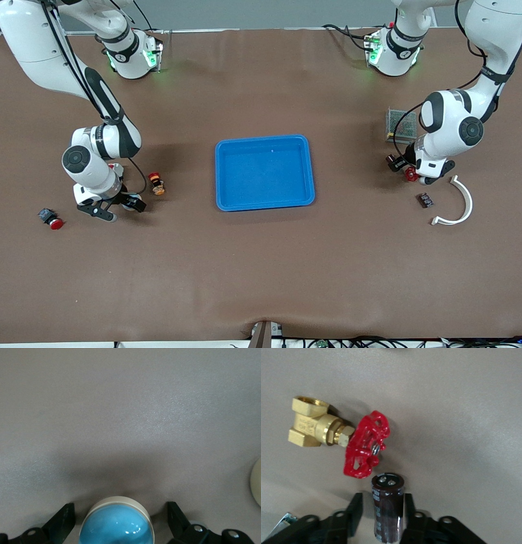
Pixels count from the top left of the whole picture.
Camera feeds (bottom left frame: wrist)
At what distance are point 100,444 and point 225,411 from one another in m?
0.115

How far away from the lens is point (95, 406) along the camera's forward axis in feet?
0.463

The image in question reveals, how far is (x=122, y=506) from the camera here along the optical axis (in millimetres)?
128

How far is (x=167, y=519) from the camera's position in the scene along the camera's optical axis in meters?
0.143

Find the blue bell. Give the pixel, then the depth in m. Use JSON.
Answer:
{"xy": [117, 524], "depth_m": 0.115}

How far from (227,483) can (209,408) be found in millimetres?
69

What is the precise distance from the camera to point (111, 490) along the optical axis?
0.143m

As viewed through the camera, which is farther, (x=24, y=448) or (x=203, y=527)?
(x=24, y=448)

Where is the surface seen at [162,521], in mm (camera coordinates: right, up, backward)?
(28, -68, -143)

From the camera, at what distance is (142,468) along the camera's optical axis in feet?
0.466

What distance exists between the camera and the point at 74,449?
0.142 meters

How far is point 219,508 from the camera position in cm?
14.2

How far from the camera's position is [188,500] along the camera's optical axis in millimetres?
142

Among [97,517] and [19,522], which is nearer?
[97,517]

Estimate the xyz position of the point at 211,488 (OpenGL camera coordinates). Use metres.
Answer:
(0.072, -0.038, -0.141)

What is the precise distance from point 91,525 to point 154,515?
5.7 cm

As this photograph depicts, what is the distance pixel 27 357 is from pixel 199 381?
155mm
